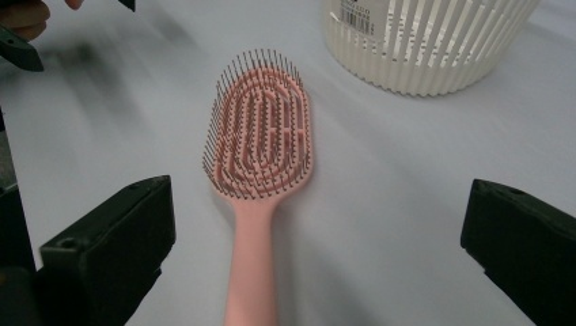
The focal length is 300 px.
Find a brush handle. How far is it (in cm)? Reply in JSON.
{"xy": [250, 302], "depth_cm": 14.0}
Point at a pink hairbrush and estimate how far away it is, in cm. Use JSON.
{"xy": [258, 160], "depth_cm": 19.5}
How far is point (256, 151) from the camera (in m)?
0.201
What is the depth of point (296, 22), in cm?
29.7
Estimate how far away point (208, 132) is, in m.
0.235
